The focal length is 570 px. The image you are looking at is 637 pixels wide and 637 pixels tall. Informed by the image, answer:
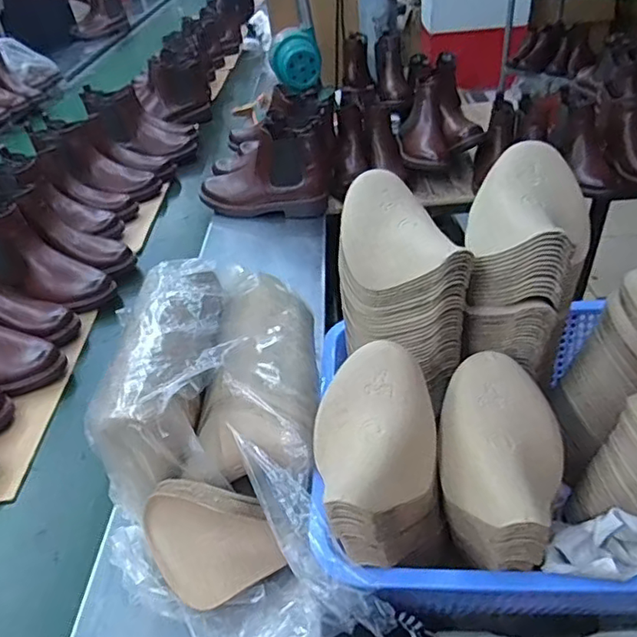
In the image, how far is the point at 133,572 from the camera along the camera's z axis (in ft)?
1.756

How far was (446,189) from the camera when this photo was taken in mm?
1280

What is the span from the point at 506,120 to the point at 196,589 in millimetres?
1104

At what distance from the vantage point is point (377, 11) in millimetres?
2143

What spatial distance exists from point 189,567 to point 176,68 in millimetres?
1392

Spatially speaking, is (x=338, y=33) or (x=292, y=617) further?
(x=338, y=33)

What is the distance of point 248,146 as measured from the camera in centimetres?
127.6

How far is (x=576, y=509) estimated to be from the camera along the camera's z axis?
55.2 cm

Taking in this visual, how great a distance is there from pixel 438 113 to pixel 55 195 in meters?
0.828

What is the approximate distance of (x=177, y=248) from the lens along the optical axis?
1086 mm

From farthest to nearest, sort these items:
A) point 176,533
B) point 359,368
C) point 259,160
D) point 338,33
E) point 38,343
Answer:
point 338,33
point 259,160
point 38,343
point 176,533
point 359,368

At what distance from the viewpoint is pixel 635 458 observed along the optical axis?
485mm

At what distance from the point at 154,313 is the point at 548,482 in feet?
1.432

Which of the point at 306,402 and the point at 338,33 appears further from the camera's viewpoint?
the point at 338,33

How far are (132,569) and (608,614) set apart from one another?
0.477 meters

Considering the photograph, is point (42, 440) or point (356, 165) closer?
point (42, 440)

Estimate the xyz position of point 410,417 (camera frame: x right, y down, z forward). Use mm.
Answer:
(77, 84, 479)

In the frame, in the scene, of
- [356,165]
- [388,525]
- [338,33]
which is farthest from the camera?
[338,33]

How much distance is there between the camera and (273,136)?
1.067 m

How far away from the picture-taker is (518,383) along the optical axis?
19.18 inches

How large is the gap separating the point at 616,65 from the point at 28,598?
5.367 feet

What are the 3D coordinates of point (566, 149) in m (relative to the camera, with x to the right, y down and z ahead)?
(0.536, -0.367, 1.232)

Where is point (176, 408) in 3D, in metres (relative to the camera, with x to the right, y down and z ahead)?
(-0.138, 0.088, 0.553)
